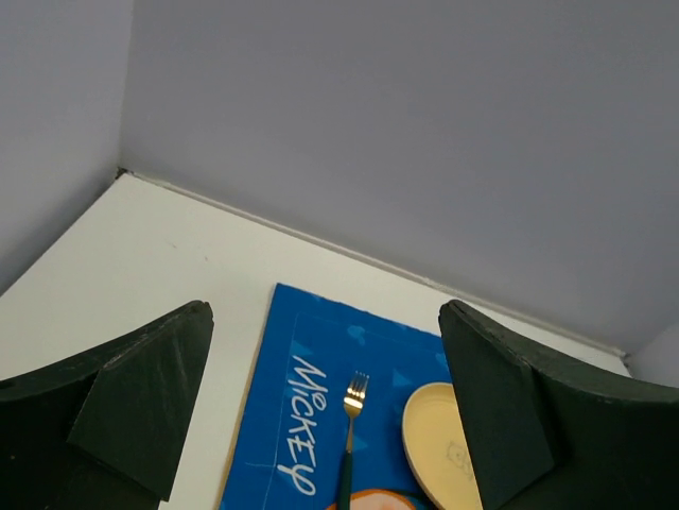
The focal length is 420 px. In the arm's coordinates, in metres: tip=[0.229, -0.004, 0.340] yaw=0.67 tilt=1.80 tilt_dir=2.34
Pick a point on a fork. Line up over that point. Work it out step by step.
Fork: pixel (354, 397)
Where the gripper would land: below the picture
Offset right in the picture ≈ 0.163 m
Offset up in the picture ≈ 0.218 m
Picture right, in the arm's axes = (cos(yaw), sin(yaw)) = (cos(0.67), sin(0.67)) = (0.784, 0.621)
Picture up, in the arm's axes = (-sin(yaw), cos(yaw)) = (-0.621, 0.784)
Move = offset right · picture right + offset up · picture up = 0.163 · (0.784, 0.621) + 0.218 · (-0.621, 0.784) = (-0.008, 0.272) m
Goal = tip + move = (0.229, -0.004) + (-0.008, 0.272) = (0.221, 0.268) m
Distance to move = √((-0.008)² + 0.272²) = 0.272 m
Lined up already (within 0.02 m)? 0.272 ≥ 0.02, so no
